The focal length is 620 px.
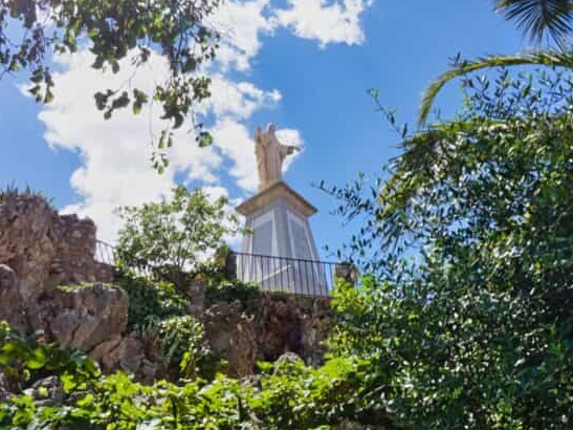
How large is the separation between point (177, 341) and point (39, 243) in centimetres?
400

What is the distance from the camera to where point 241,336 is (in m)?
12.5

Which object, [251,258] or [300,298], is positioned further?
[251,258]

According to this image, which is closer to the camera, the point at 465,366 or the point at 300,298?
the point at 465,366

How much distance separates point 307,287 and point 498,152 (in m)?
16.0

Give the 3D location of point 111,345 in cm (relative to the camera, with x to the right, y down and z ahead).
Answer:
(-331, 247, 1157)

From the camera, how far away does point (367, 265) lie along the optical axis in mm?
3170

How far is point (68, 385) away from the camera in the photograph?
347 centimetres

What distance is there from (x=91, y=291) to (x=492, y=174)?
1050 centimetres

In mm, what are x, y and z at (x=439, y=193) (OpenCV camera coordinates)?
(714, -97, 2892)

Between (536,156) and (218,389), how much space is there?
2286 mm

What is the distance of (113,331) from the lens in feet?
38.5

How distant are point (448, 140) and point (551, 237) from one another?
3.05 ft

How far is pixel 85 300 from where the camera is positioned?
38.7 feet

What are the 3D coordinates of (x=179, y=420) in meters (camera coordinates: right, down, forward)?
(-0.63, 1.22, 3.61)

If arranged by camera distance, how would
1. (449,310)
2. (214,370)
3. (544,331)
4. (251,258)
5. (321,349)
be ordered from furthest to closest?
(251,258) → (321,349) → (214,370) → (449,310) → (544,331)

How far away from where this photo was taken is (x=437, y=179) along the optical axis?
9.54 feet

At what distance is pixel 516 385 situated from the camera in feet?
6.57

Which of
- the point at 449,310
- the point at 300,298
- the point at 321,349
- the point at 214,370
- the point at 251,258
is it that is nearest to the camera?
the point at 449,310

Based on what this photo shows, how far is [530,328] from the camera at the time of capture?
2.18 meters

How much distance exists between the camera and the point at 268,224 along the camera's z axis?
20414 millimetres

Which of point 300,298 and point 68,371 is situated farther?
point 300,298

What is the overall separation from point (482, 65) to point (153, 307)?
9317 millimetres
